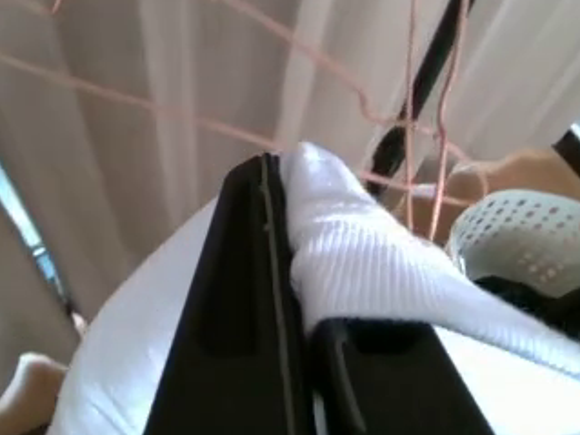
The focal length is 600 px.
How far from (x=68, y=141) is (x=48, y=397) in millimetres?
766

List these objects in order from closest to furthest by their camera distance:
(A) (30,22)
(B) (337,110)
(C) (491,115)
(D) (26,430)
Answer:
(A) (30,22) → (B) (337,110) → (D) (26,430) → (C) (491,115)

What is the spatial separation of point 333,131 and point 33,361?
0.834 meters

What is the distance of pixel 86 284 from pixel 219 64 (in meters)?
0.458

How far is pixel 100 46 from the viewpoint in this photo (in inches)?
25.25

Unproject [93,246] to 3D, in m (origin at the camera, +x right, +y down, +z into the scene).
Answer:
(-0.323, 0.047, 0.952)

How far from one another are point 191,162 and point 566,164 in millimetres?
1252

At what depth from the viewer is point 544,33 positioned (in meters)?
1.164

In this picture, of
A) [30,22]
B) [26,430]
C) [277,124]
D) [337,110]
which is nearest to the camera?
[30,22]

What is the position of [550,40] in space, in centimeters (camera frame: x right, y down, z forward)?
(51.2, -35.2, 121.3)

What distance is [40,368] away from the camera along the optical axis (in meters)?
1.298

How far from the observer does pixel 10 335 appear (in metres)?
1.157

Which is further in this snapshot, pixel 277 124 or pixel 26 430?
pixel 26 430

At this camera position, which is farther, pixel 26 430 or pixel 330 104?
pixel 26 430

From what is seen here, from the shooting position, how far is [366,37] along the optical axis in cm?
90.7

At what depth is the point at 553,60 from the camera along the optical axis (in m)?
1.312

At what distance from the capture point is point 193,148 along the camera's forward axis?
0.959 metres

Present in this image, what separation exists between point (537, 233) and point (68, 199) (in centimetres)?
106.7

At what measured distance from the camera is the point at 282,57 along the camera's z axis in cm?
78.8

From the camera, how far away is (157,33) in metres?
0.637

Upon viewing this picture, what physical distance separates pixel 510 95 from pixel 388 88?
47.8 centimetres

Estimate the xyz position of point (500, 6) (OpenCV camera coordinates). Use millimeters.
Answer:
(329, -333, 955)
